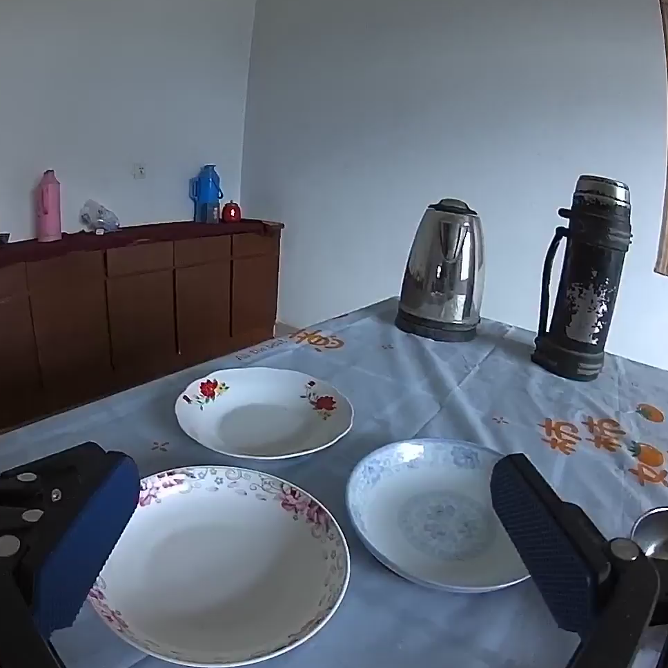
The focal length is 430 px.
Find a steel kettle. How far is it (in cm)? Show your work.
Pixel: (441, 272)
Edge pixels: (406, 263), (478, 274)
Apparent span = sqrt((478 - 406)**2 + (274 - 263)**2) = 73 px
Physical span ~ 13.4 cm
Distance from the camera = focal length * physical span / apparent span = 430 * 13.4 / 73 = 78.9 cm
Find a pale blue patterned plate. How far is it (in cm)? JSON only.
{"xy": [438, 514], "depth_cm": 31.8}
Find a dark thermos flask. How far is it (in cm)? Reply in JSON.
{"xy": [583, 279], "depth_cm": 56.7}
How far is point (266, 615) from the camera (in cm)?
21.8
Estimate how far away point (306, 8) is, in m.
2.14
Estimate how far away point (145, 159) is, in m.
2.24
